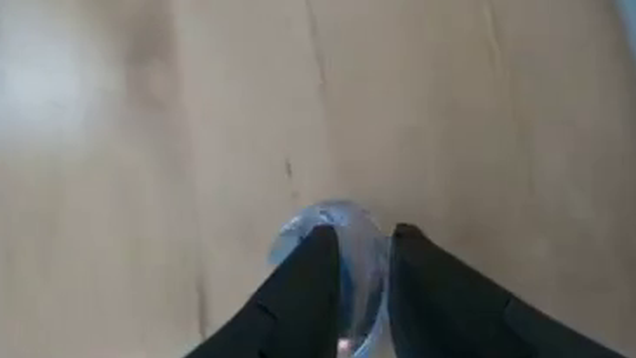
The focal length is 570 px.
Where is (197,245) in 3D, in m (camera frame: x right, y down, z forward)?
(-0.036, 0.020, 0.170)

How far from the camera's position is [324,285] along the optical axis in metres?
0.080

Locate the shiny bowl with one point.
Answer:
[358, 273]

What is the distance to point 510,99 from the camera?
0.412 ft

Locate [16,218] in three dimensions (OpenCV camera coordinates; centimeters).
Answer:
(-11.8, 1.5, 22.0)

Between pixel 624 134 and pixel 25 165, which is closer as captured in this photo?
pixel 624 134

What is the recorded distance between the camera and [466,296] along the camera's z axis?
0.250 ft

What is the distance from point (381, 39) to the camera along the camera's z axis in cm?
14.3

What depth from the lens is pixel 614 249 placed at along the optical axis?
0.371 ft

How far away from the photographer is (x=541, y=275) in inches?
4.71

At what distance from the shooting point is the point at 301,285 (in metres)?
0.079

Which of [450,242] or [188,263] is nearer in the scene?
[450,242]

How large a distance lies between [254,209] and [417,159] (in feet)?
0.164

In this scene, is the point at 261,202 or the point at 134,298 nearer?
the point at 261,202

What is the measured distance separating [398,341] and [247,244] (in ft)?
0.246

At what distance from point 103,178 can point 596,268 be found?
6.07 inches

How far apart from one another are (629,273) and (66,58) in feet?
0.644

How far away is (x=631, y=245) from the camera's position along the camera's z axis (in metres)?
0.111
